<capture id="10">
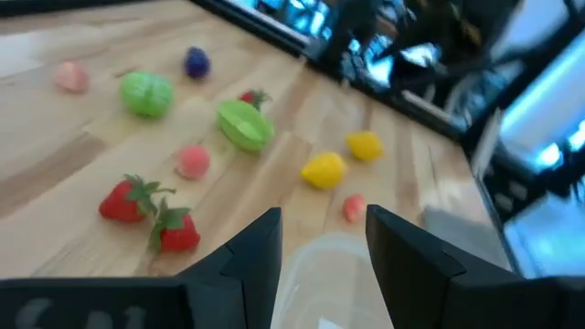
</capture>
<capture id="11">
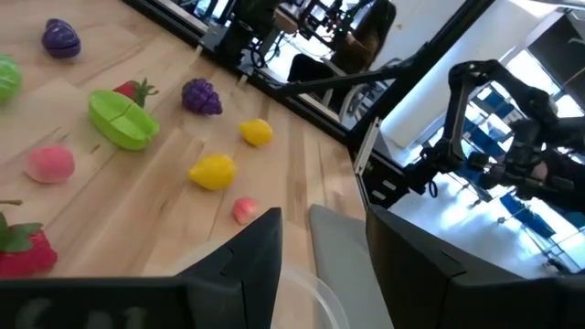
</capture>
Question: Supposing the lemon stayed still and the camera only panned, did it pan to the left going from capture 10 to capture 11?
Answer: no

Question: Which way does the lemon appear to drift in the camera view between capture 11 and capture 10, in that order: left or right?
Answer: right

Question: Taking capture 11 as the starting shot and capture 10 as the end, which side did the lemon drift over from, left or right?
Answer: left

